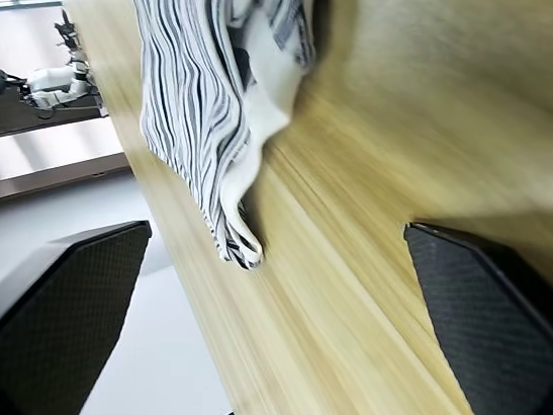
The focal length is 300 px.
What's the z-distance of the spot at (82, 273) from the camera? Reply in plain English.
Relative to the camera, the spot at (82, 273) sits at a depth of 2.6 inches.
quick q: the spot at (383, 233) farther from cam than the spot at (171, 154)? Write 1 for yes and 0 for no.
0
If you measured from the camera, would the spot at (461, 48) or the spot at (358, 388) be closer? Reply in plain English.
Of the spot at (461, 48) and the spot at (358, 388), the camera is closer to the spot at (461, 48).
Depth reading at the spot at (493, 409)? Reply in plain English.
The camera's distance to the spot at (493, 409) comes out to 2.3 inches.
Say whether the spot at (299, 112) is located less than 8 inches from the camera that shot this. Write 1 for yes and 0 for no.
1
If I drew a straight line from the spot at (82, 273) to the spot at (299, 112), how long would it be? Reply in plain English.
distance from the spot at (82, 273) to the spot at (299, 112) is roughly 3.6 inches
